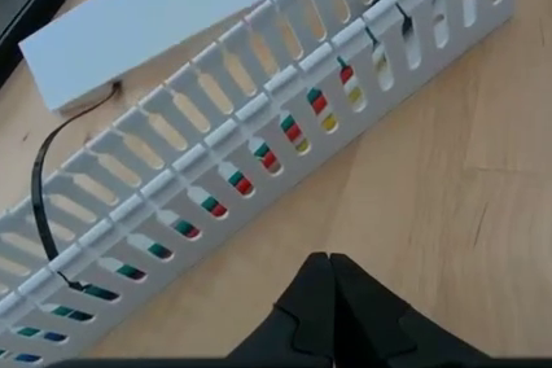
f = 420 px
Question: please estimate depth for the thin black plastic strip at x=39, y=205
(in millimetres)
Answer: 174

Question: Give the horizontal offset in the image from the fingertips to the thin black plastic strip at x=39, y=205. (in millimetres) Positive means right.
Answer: -117

